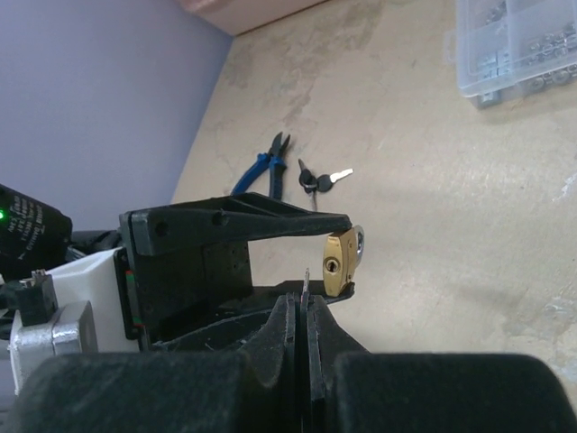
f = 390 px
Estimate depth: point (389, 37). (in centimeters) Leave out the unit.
51.2

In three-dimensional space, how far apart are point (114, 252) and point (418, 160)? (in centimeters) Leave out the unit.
32.7

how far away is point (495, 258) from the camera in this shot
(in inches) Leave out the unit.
13.2

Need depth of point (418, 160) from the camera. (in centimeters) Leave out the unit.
42.3

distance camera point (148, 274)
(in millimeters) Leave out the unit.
207

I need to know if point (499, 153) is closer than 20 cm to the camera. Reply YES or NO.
NO

